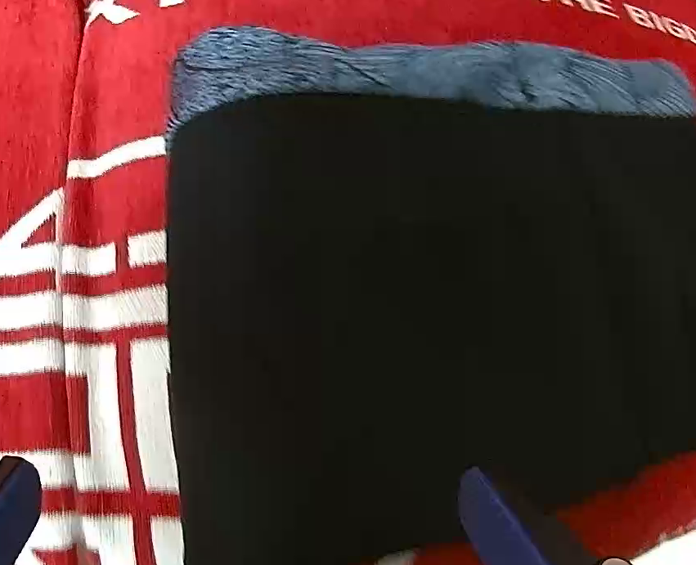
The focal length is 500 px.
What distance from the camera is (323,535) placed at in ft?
0.497

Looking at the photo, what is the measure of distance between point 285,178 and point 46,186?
165 millimetres

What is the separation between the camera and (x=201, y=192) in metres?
0.164

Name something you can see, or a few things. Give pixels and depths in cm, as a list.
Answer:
- grey patterned waistband [431, 73]: 18.8 cm
- black pants [439, 315]: 17.1 cm

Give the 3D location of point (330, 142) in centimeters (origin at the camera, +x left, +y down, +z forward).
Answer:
(0.5, -4.9, 17.4)

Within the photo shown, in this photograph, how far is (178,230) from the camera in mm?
166

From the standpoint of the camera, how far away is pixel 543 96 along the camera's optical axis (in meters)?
0.204

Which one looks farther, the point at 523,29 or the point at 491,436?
the point at 523,29

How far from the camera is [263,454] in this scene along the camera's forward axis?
6.01 inches

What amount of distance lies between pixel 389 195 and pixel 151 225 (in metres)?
0.133

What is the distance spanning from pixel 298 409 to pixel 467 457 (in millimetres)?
61

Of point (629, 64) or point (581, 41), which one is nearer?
point (629, 64)

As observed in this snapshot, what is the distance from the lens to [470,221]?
180 mm

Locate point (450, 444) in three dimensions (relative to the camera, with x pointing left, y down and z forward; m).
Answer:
(-0.036, 0.054, 0.162)

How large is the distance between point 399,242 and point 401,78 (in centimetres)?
6.5

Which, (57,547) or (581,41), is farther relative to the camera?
(581,41)

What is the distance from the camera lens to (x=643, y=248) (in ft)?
0.633

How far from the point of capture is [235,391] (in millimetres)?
155
